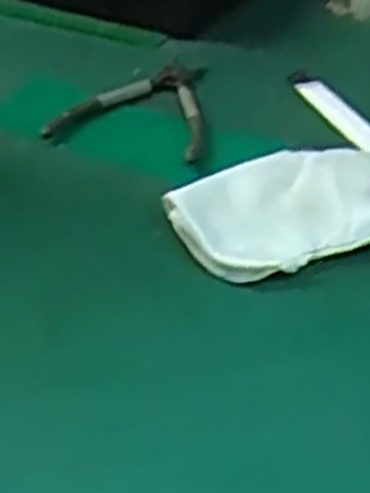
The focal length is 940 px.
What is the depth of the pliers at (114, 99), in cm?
65.4
